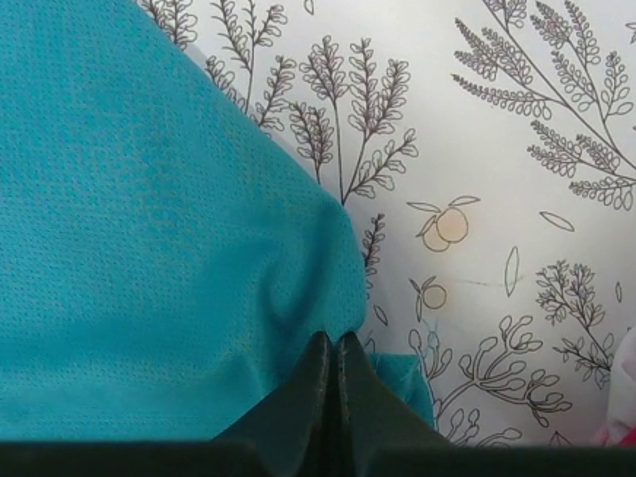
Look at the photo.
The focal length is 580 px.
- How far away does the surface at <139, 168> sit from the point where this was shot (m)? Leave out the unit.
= 0.149
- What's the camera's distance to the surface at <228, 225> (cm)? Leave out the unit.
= 15.1
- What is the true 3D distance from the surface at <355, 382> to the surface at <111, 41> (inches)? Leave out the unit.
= 4.1
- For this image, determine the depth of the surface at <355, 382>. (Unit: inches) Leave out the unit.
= 4.1
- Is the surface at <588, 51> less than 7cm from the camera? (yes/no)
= No.
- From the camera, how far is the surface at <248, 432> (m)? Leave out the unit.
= 0.082
